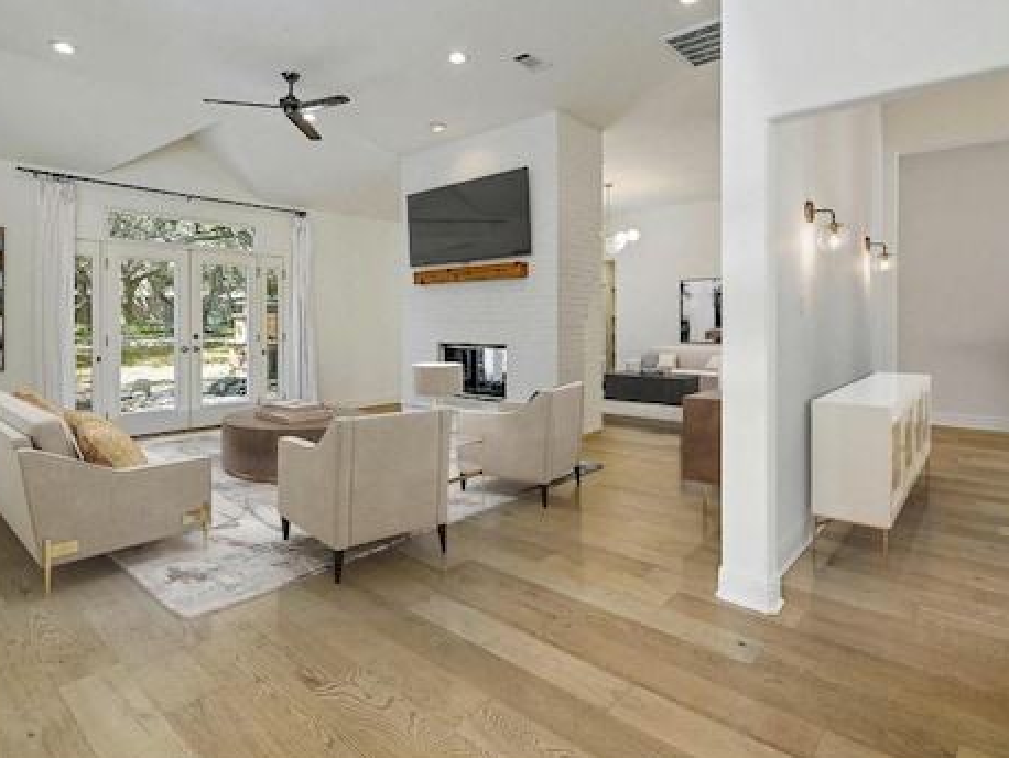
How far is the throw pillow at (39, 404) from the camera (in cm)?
369.2
